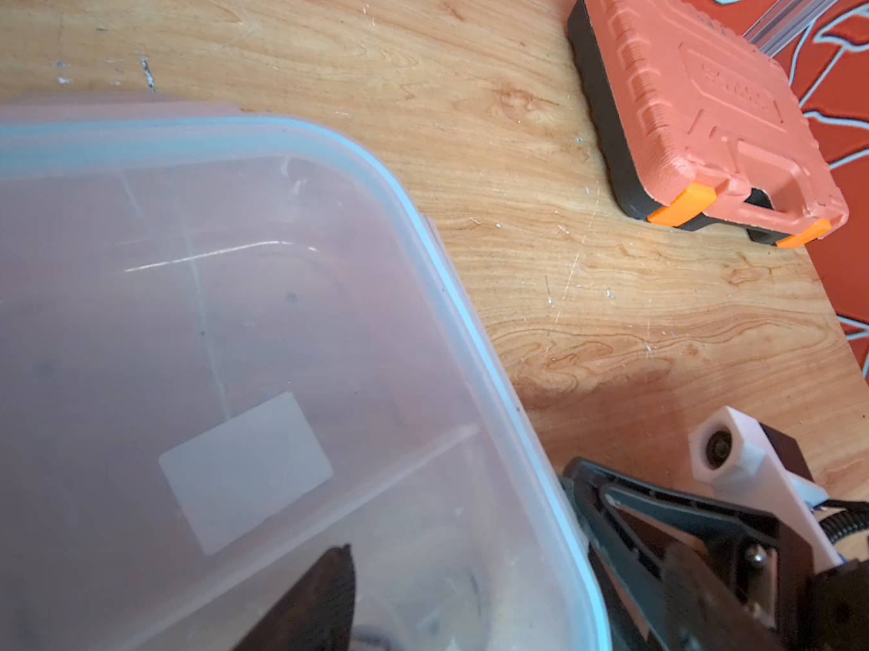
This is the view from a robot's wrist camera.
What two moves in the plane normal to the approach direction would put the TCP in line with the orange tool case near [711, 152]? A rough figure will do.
15 centimetres to the right; 5 centimetres up
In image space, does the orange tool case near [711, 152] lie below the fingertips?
no
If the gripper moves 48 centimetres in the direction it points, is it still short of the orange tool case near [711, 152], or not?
no
